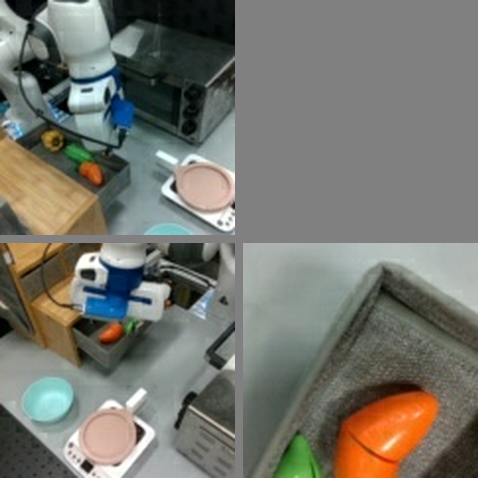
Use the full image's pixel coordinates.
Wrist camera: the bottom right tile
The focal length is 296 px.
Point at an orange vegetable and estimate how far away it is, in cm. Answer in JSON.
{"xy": [387, 434], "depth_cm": 14.6}
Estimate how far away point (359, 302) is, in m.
0.109
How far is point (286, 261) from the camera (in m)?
0.234
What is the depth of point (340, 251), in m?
0.238
